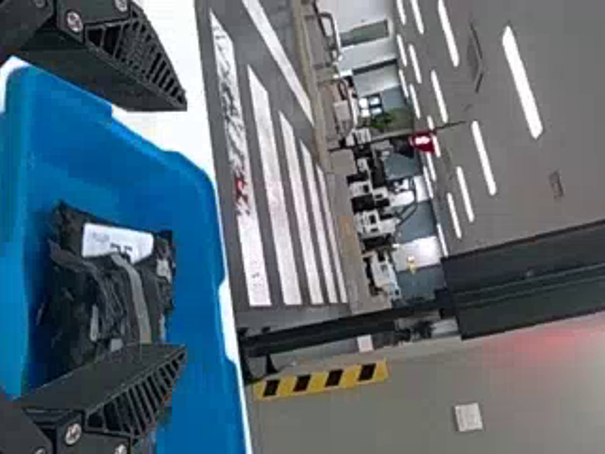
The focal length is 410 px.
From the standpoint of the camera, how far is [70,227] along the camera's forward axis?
32.0cm

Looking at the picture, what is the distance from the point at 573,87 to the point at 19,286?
159.93 inches

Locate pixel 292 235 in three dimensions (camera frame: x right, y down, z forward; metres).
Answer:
(-0.091, 0.082, 4.000)

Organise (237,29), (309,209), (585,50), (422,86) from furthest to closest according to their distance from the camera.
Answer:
(422,86)
(309,209)
(237,29)
(585,50)

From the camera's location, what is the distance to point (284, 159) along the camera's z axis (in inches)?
166.34

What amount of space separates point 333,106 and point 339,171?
118.7cm

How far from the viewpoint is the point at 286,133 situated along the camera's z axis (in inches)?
188.89

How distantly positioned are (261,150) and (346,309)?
348.3cm

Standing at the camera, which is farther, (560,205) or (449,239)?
(449,239)

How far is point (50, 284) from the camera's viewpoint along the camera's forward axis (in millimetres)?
319

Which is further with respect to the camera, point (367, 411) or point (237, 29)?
point (237, 29)

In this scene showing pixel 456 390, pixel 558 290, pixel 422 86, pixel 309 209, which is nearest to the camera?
pixel 558 290

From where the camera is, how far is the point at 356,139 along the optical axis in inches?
291.22

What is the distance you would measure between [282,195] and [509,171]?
3.292m

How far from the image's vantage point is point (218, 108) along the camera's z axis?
2868 millimetres

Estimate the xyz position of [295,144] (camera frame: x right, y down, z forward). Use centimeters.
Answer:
(-7.2, -102.8, 515.4)

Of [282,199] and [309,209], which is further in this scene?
[309,209]

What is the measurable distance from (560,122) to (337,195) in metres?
4.247

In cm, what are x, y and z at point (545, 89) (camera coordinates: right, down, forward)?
(235.3, -133.1, 376.5)

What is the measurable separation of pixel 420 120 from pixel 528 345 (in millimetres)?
5745

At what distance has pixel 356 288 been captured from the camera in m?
7.120

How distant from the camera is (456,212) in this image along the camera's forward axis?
7.417m

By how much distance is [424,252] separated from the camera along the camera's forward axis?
305.71 inches
